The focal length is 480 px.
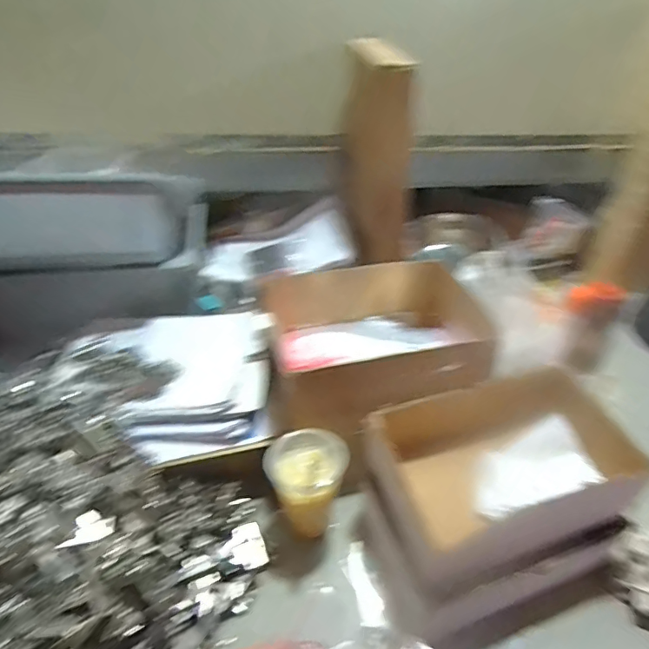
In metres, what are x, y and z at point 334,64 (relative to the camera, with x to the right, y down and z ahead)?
(0.031, -0.579, 1.165)

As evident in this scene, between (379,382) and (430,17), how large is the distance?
0.767 m

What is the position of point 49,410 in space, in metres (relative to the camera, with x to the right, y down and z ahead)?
(-0.337, 0.112, 0.640)

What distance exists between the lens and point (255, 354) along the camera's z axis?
770mm

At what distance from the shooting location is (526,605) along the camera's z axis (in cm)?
59.7

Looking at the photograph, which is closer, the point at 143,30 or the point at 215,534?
the point at 215,534

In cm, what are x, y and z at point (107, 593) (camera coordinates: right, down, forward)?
(-22.8, 28.9, 51.8)

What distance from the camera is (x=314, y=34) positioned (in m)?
1.097

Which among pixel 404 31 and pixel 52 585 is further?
pixel 404 31

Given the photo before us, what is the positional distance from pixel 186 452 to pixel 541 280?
0.852 metres

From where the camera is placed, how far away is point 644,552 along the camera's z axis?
0.589 meters

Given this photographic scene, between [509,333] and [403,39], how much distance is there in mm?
626

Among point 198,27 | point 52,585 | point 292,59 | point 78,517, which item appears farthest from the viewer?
point 292,59

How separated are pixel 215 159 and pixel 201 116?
0.736 ft

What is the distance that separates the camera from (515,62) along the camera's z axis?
102.5 cm

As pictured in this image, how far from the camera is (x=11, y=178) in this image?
777 millimetres

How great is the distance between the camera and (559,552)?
60.1 cm

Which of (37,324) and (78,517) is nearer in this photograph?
(78,517)

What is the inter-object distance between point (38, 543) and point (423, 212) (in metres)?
0.903

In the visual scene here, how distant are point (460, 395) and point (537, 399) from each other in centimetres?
10.5

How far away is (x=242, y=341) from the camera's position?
31.31 inches

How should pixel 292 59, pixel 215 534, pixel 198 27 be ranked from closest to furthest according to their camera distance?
pixel 215 534 → pixel 198 27 → pixel 292 59

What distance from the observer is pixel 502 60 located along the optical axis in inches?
40.53
